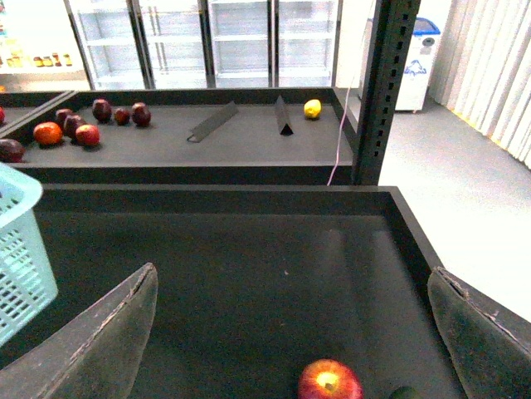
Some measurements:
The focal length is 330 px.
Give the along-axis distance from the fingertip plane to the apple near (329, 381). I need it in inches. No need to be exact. roughly 7in
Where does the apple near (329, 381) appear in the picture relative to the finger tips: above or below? below
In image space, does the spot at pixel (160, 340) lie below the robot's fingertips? yes
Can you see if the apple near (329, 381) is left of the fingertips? no
